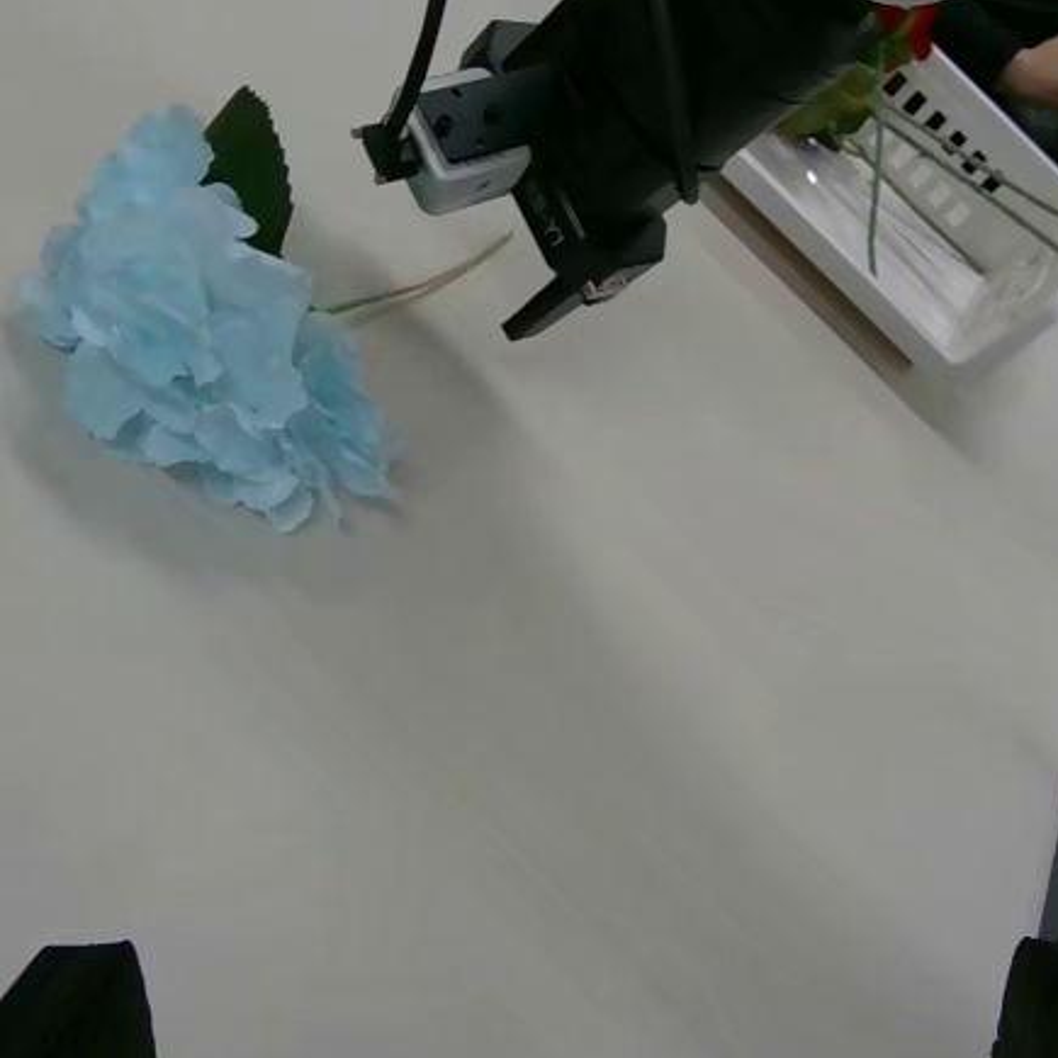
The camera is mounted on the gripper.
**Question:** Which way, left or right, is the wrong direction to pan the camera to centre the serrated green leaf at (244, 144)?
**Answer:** right

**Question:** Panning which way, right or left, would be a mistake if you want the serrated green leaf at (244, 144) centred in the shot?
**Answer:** right

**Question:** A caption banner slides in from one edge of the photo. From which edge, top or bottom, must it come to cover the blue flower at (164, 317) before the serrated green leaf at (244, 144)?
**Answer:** bottom

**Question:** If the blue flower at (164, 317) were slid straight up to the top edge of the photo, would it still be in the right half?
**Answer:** no

